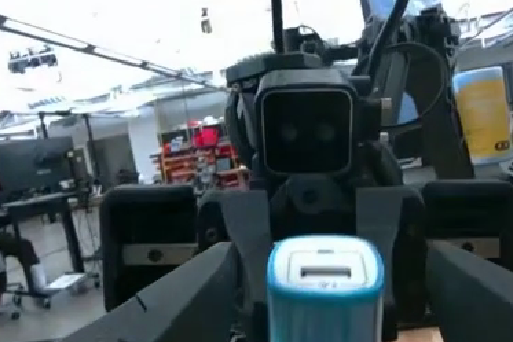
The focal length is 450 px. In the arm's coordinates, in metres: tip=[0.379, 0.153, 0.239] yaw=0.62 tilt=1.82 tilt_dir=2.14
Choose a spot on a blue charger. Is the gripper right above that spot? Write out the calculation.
Blue charger: at (325, 280)
Where the gripper would land: (335, 257)
Error right in the picture ≈ -0.004 m
Error up in the picture ≈ -0.006 m
Picture right, in the arm's axes = (cos(yaw), sin(yaw)) = (cos(0.62), sin(0.62)) = (0.814, 0.581)
Picture up, in the arm's axes = (-sin(yaw), cos(yaw)) = (-0.581, 0.814)
Move = error right * picture right + error up * picture up = -0.004 * (0.814, 0.581) + (-0.006) * (-0.581, 0.814) = (0.000, -0.007) m
Target = tip + move = (0.379, 0.153) + (0.000, -0.007) = (0.379, 0.146) m
Length of the move = sqrt(0.000^2 + (-0.007)^2) = 0.007 m
Lined up (within 0.02 m)? 0.007 < 0.02, so yes
